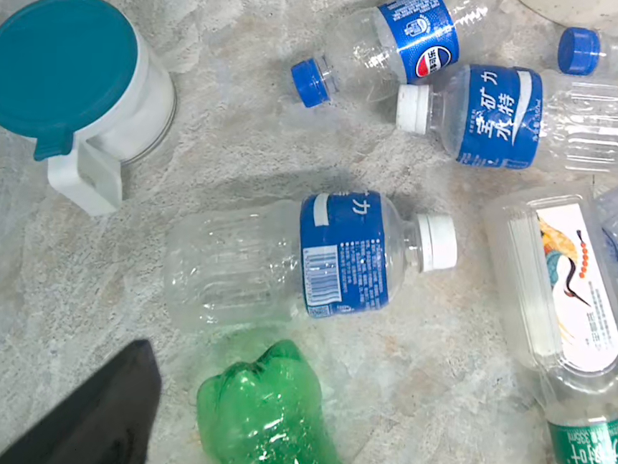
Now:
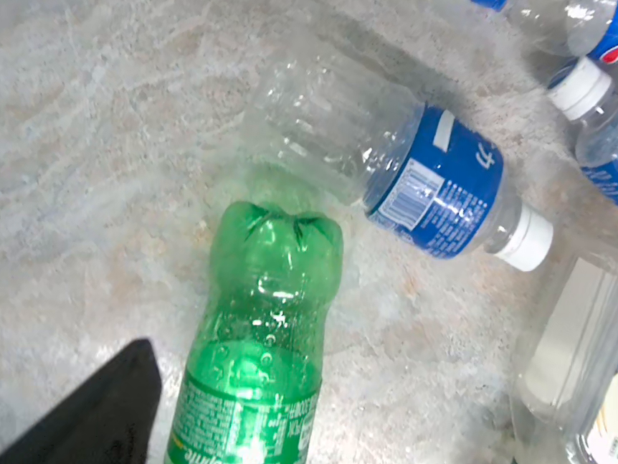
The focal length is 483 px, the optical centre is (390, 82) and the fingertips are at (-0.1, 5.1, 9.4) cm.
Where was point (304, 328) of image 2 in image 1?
[297, 443]
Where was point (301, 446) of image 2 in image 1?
out of view
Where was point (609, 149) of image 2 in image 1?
[457, 135]
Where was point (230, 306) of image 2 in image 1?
out of view
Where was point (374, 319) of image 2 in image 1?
[379, 394]
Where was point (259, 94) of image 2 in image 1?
[171, 288]
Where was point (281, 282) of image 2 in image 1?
[261, 419]
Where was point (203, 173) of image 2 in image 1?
[178, 382]
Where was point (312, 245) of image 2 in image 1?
[274, 371]
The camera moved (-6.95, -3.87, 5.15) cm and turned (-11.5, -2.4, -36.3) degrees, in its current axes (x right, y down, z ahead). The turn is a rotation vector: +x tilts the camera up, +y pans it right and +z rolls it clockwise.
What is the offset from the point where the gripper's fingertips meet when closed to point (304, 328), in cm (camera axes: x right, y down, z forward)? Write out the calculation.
Match in image 1: (297, 443)
Lens distortion: small, but non-square pixels can throw off triangulation
Depth ≈ 21.5 cm
Right of the camera ≈ -3.8 cm
Down from the camera ≈ 10.2 cm
From the fingertips = (right, down, depth) − fingertips = (-3.8, 10.2, 21.5) − (-0.1, 5.1, 9.4) = (-3.7, 5.1, 12.1) cm
Between the fingers? no
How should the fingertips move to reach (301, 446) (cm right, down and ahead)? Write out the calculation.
Match in image 1: out of view, so can't triangulate
Depth ≈ 20.6 cm
Right of the camera ≈ -3.8 cm
Down from the camera ≈ 14.5 cm
From the fingertips = (right, down, depth) − fingertips = (-3.8, 14.5, 20.6) − (-0.1, 5.1, 9.4) = (-3.7, 9.4, 11.2) cm
Between the fingers? no
